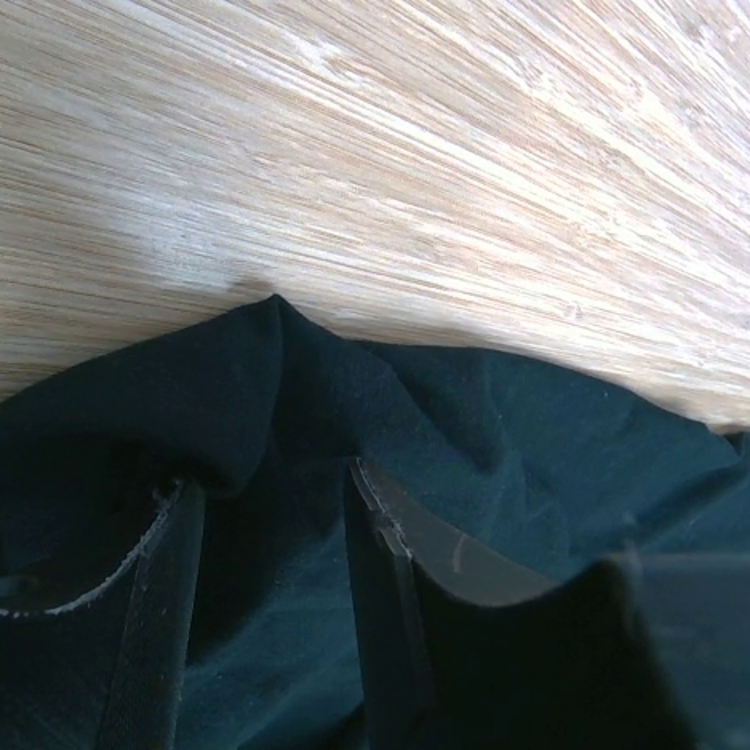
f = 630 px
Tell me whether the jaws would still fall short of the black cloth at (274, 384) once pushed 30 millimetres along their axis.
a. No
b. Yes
a
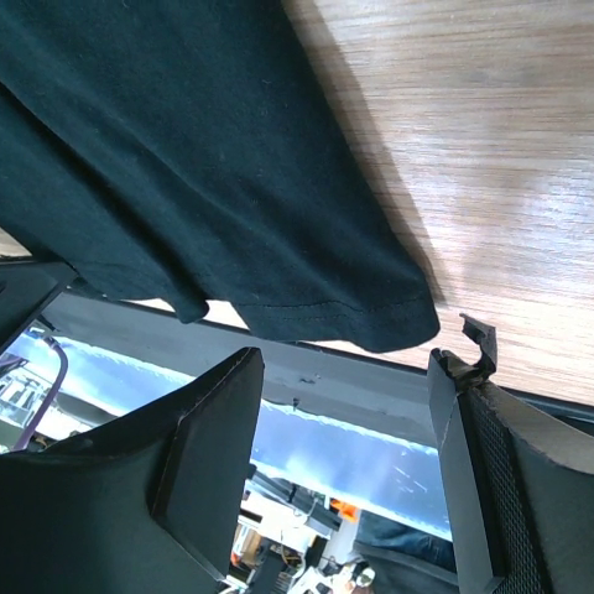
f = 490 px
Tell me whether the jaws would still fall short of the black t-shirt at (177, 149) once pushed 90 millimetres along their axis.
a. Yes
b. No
b
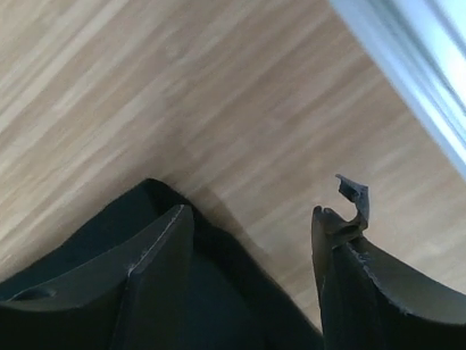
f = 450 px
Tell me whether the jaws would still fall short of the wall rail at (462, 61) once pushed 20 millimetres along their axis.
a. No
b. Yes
b
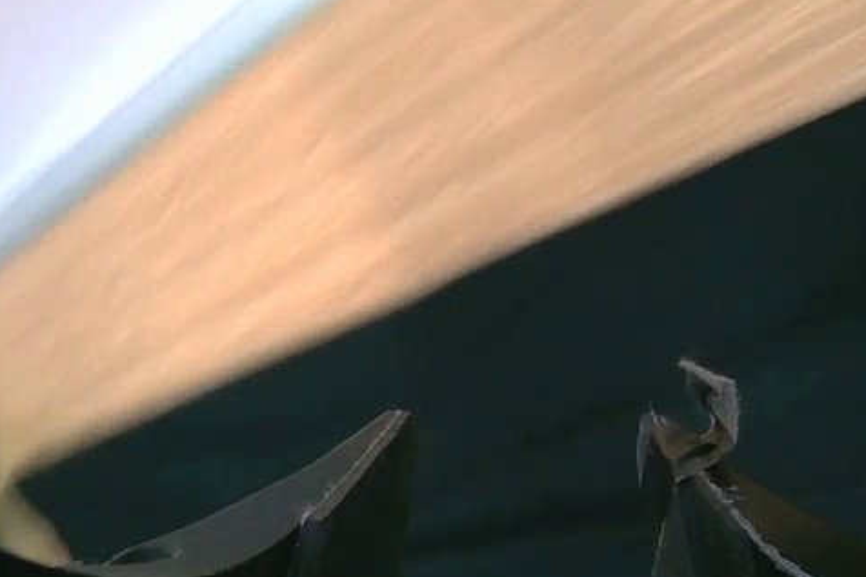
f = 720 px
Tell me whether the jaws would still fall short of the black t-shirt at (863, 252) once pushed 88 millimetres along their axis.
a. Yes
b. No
a
